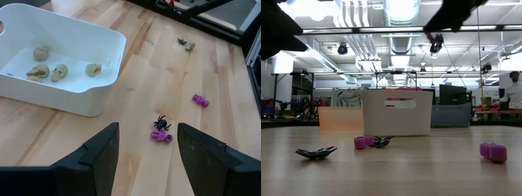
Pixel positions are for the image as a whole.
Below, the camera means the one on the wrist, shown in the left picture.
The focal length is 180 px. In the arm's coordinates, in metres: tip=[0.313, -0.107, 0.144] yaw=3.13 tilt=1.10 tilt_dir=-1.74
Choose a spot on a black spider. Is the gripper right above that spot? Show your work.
Black spider: pixel (161, 123)
Spot straight below the gripper: (105, 192)
Gap right in the image ≈ 0.083 m
Gap up in the image ≈ 0.109 m
Image right, in the arm's axes = (cos(yaw), sin(yaw)) = (cos(3.13), sin(3.13)) = (-1.000, 0.012)
Image up, in the arm's axes = (-sin(yaw), cos(yaw)) = (-0.012, -1.000)
Move = gap right × image right + gap up × image up = 0.083 × (-1.000, 0.012) + 0.109 × (-0.012, -1.000) = (-0.084, -0.108) m
Goal = tip + move = (0.313, -0.107) + (-0.084, -0.108) = (0.229, -0.215) m
Length of the move = √((-0.084)² + (-0.108)²) = 0.137 m
Lined up (within 0.02 m)? 0.137 ≥ 0.02, so no
